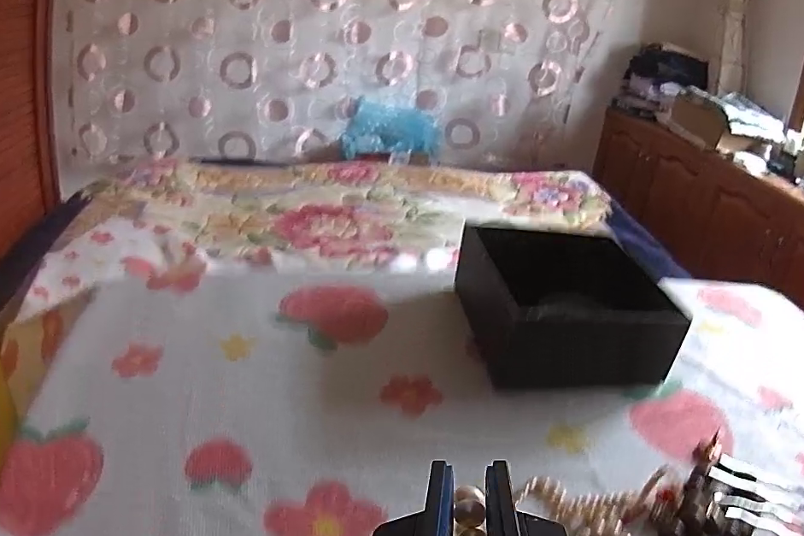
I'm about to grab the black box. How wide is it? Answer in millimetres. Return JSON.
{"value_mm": 156}
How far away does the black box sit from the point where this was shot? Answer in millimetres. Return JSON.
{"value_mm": 418}
